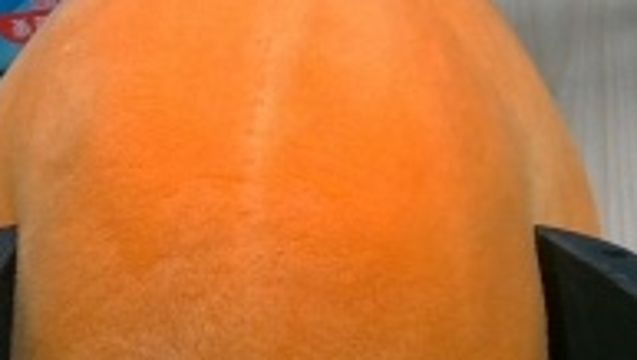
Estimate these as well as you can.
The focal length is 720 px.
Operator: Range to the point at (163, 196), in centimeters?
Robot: 7.2 cm
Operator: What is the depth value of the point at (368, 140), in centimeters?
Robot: 7.7 cm
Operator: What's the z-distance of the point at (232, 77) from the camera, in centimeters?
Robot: 7.9 cm
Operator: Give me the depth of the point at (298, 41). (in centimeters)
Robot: 8.2 cm
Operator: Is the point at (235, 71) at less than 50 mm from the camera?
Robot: No
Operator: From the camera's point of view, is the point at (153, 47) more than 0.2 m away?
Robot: No
